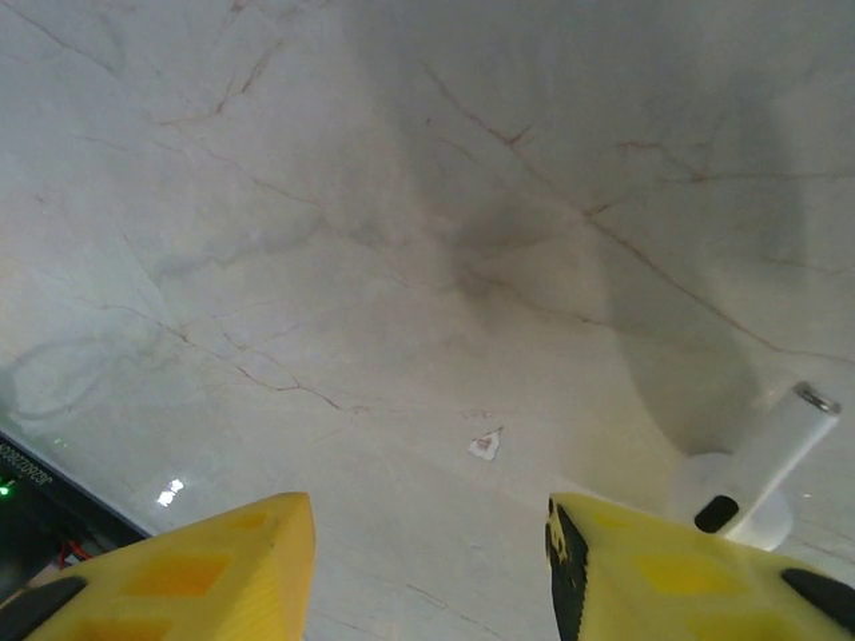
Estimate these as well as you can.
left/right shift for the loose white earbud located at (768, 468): 5.2 centimetres right
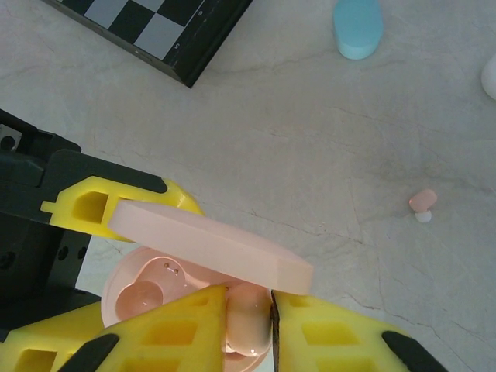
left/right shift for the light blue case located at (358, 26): 10.1 centimetres right
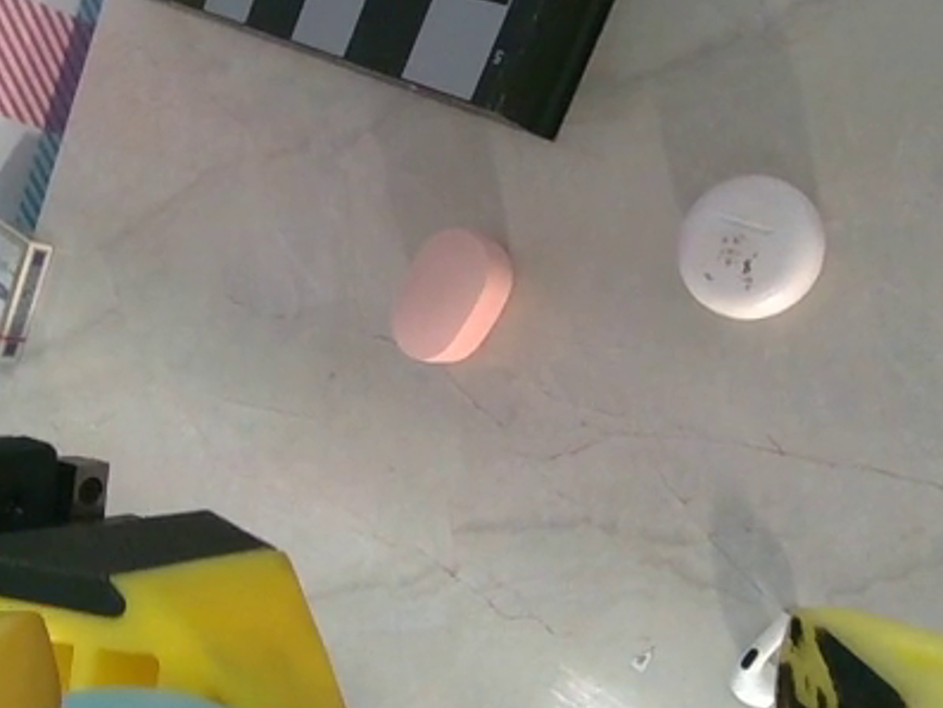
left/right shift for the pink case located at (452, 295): 1.9 centimetres right
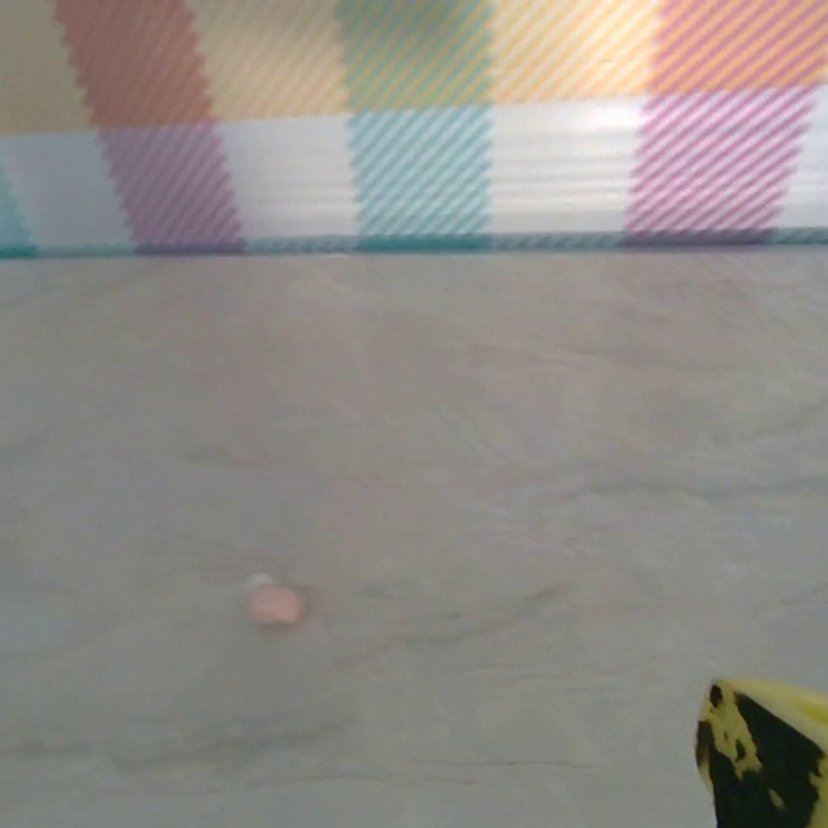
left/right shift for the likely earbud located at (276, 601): 2.2 centimetres left
